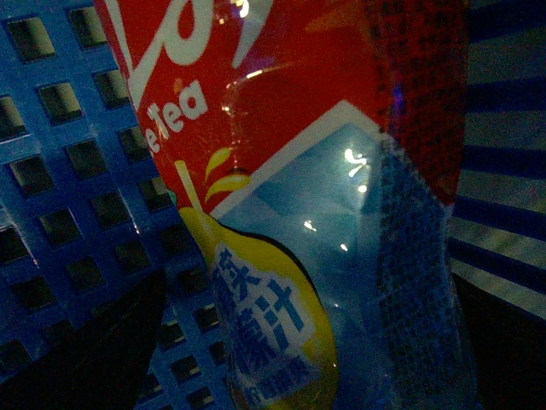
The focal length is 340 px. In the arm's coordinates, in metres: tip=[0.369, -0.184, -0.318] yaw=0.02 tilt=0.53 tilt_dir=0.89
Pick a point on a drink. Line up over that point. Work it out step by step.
Drink: pixel (282, 170)
Going straight down, the gripper lands at: (299, 285)
Offset right in the image ~ -0.020 m
Offset up in the image ~ 0.034 m
Image right, in the arm's axes = (cos(yaw), sin(yaw)) = (cos(0.02), sin(0.02)) = (1.000, 0.020)
Image up, in the arm's axes = (-sin(yaw), cos(yaw)) = (-0.020, 1.000)
Move = offset right * image right + offset up * image up = -0.020 * (1.000, 0.020) + 0.034 * (-0.020, 1.000) = (-0.021, 0.034) m
New position = tip + move = (0.369, -0.184) + (-0.021, 0.034) = (0.348, -0.150) m
Distance to move = sqrt((-0.021)**2 + 0.034**2) = 0.040 m
Lined up to begin with (within 0.02 m)? 0.040 >= 0.02, so no
